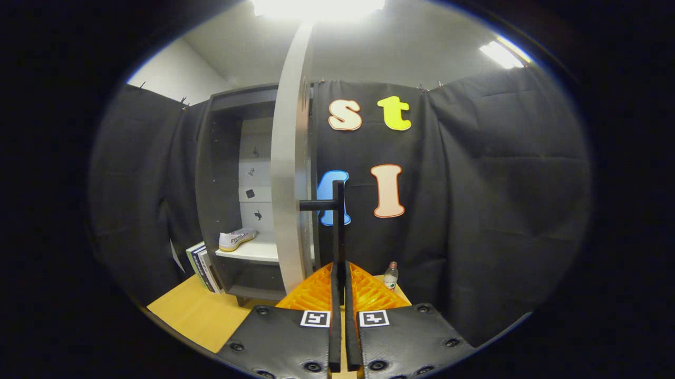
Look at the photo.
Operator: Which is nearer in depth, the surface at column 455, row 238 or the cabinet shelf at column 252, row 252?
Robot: That would be the cabinet shelf at column 252, row 252.
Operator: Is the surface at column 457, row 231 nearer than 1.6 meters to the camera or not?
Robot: yes
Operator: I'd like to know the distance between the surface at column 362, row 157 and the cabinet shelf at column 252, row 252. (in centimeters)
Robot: ~71.8 centimeters
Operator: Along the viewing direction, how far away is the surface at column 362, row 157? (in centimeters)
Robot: It's 88.0 centimeters away.
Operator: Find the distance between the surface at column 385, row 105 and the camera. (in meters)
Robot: Close to 0.858 meters.
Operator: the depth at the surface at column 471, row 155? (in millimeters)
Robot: Estimated at 676 millimeters.
